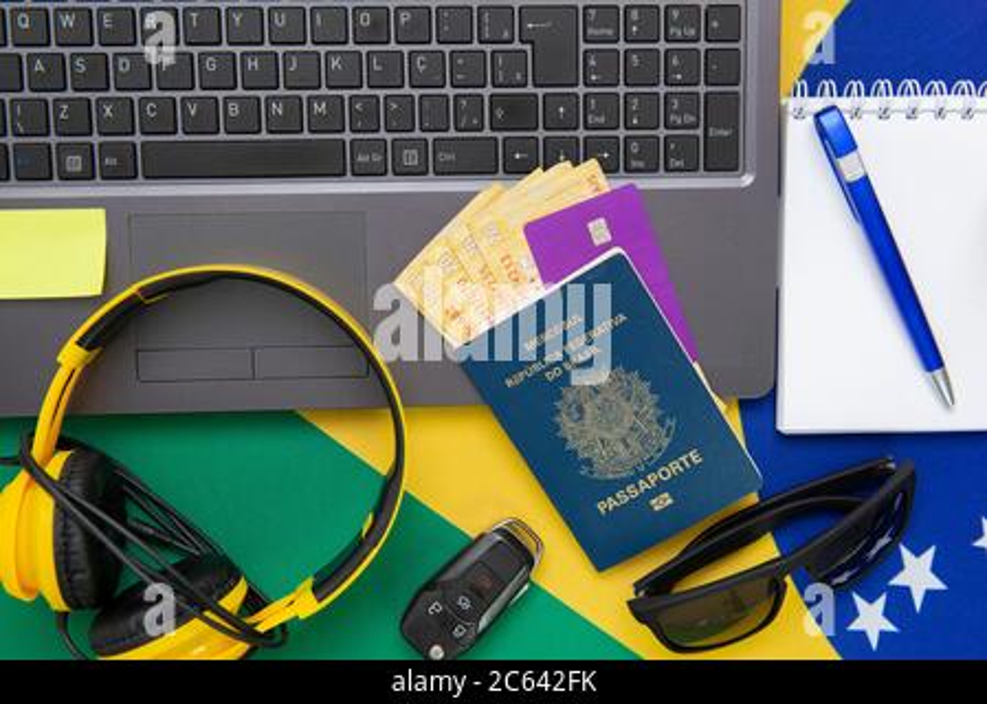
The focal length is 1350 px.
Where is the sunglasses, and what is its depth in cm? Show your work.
Location: (763, 586)
Edges: (647, 625), (913, 482)
Apparent span = √((913 − 647)² + (625 − 482)²) = 302 px
True span ≈ 14.2 cm
Distance from the camera = focal length × true span / apparent span = 1350 × 14.2 / 302 = 63.5 cm
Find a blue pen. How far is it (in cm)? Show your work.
Location: (880, 240)
Edges: (825, 111), (952, 405)
Apparent span = √((952 − 825)² + (405 − 111)²) = 320 px
True span ≈ 14.7 cm
Distance from the camera = focal length × true span / apparent span = 1350 × 14.7 / 320 = 62.0 cm
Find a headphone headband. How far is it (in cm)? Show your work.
Location: (300, 291)
Edges: (106, 304), (383, 537)
Apparent span = √((383 − 106)² + (537 − 304)²) = 362 px
True span ≈ 15.7 cm
Distance from the camera = focal length × true span / apparent span = 1350 × 15.7 / 362 = 58.5 cm
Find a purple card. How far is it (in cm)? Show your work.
Location: (603, 236)
Edges: (548, 216), (695, 348)
Apparent span = √((695 − 548)² + (348 − 216)²) = 198 px
True span ≈ 9.1 cm
Distance from the camera = focal length × true span / apparent span = 1350 × 9.1 / 198 = 62.0 cm
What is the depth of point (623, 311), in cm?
62.0
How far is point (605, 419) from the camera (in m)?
0.630
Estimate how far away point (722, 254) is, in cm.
61.6
